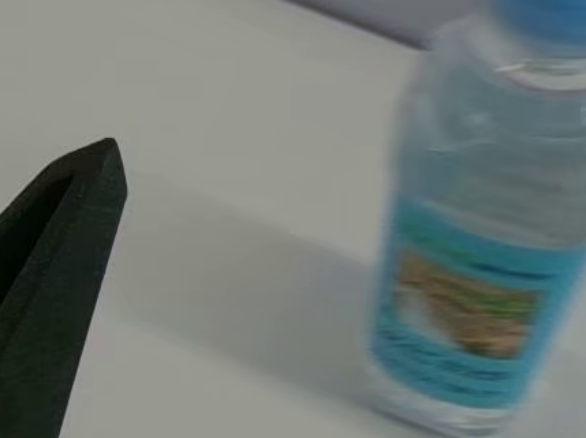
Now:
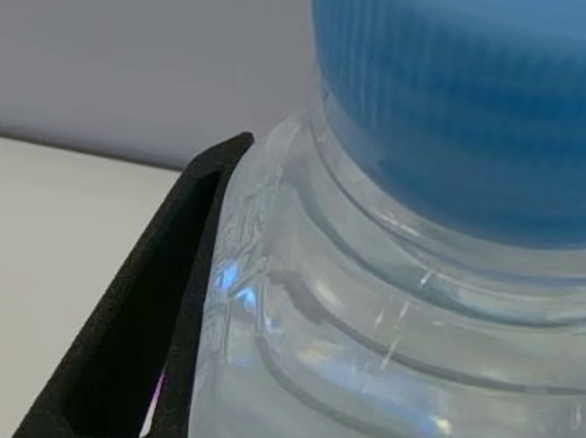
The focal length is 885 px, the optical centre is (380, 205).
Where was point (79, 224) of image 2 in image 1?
[244, 34]
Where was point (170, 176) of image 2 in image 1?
[318, 14]
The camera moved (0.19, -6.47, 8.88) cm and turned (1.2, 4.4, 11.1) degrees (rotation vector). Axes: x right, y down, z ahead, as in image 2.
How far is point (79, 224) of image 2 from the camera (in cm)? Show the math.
Same point in image 1: (244, 34)
Lens distortion: small
Corrected for the turn = (244, 34) rotated by (-1.2, -4.4, -11.1) degrees = (145, 87)
Shift in y = 87 - 224 = -137 px
Pixels from centre = 87 - 205 = -118 px
Depth = (focal length * move down - pixels from centre * move ahead) / shift = (885 * (-6.47) - (-118) * 8.88) / (-137) = (-5725.95 - (-1047.84)) / (-137) = -4678.11 / (-137) = 34.1 cm
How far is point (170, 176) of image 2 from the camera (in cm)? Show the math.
Same point in image 1: (318, 14)
Lens distortion: small
Corrected for the turn = (318, 14) rotated by (-1.2, -4.4, -11.1) degrees = (216, 54)
Shift in y = 54 - 176 = -122 px
Pixels from centre = 54 - 205 = -151 px
Depth = (focal length * move down - pixels from centre * move ahead) / shift = (885 * (-6.47) - (-151) * 8.88) / (-122) = (-5725.95 - (-1340.88)) / (-122) = -4385.07 / (-122) = 35.9 cm
